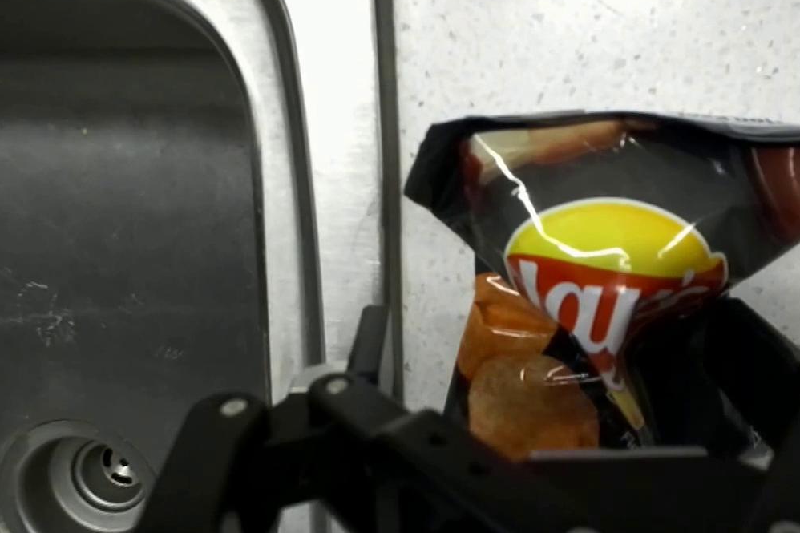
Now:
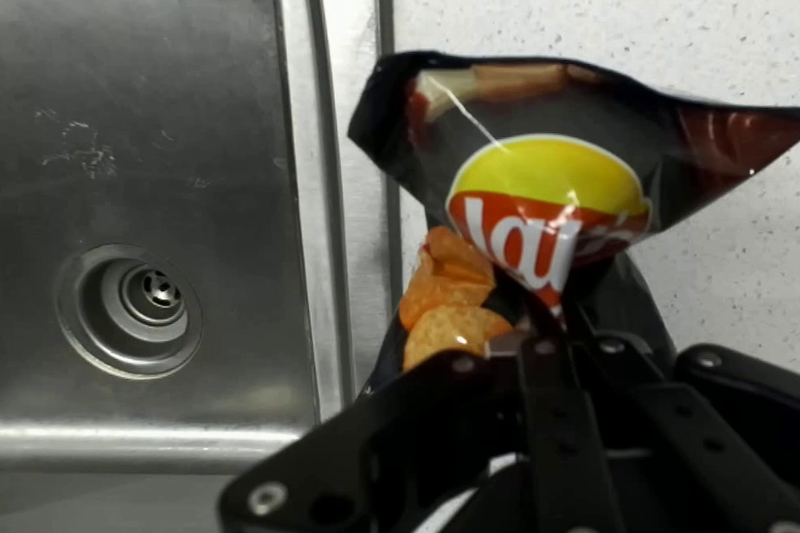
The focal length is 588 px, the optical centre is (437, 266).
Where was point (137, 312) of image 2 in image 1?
[92, 496]
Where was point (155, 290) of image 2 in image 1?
[115, 465]
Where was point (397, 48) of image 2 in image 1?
[403, 236]
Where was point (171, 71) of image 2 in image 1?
[146, 228]
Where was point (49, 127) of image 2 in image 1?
[3, 287]
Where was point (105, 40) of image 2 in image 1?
[75, 194]
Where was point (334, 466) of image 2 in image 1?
on the gripper
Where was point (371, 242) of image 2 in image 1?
hidden
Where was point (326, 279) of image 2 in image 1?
[303, 520]
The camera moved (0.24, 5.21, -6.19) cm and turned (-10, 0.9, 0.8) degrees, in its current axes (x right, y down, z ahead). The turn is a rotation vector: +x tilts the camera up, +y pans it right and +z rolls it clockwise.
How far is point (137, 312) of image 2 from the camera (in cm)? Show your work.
Same point in image 1: (92, 496)
Lens distortion: small
Corrected for the turn = (92, 496) rotated by (10, -0.9, -0.8) degrees = (100, 390)
Shift in y = 390 - 312 = 78 px
Pixels from centre = 390 - 266 = 124 px
Depth = (focal length * move down - pixels from centre * move ahead) / shift = (588 * 5.21 - 124 * (-6.19)) / 78 = (3063.48 - (-767.56)) / 78 = 3831.04 / 78 = 49.1 cm
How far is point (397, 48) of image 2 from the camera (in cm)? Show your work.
Same point in image 1: (403, 236)
Lens distortion: small
Corrected for the turn = (403, 236) rotated by (10, -0.9, -0.8) degrees = (392, 132)
Shift in y = 132 - 48 = 84 px
Pixels from centre = 132 - 266 = -134 px
Depth = (focal length * move down - pixels from centre * move ahead) / shift = (588 * 5.21 - (-134) * (-6.19)) / 84 = (3063.48 - 829.46) / 84 = 2234.02 / 84 = 26.6 cm
